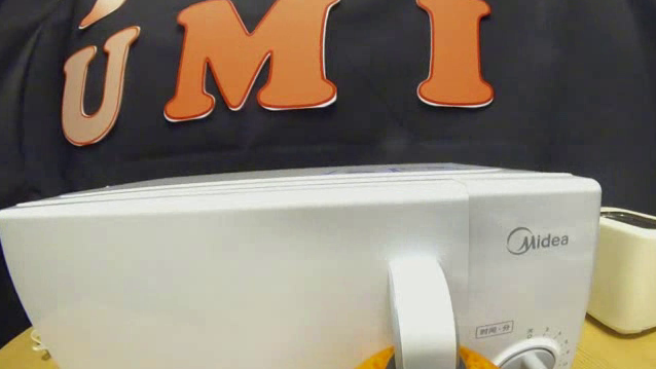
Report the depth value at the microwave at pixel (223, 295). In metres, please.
Close to 0.122 m.

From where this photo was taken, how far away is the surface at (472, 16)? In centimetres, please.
Roughly 58.8 cm from the viewpoint.

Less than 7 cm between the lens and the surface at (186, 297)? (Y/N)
N

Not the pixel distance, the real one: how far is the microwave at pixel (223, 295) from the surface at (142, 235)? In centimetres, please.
It's about 4.7 cm.

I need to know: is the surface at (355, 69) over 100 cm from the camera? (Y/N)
N

